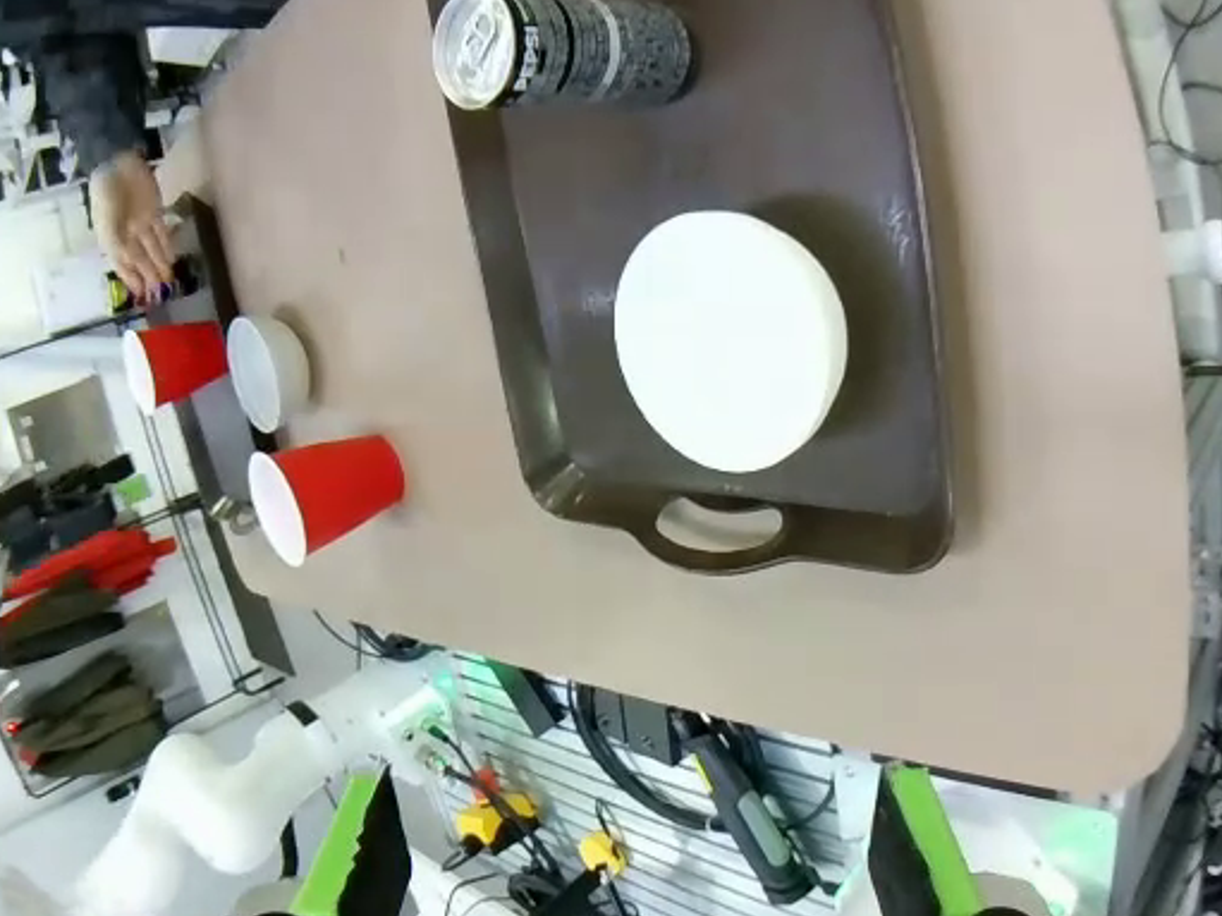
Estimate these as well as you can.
Any idea how wide the cup seen at (314, 493) is? Say it as you would aloud.
Eight centimetres

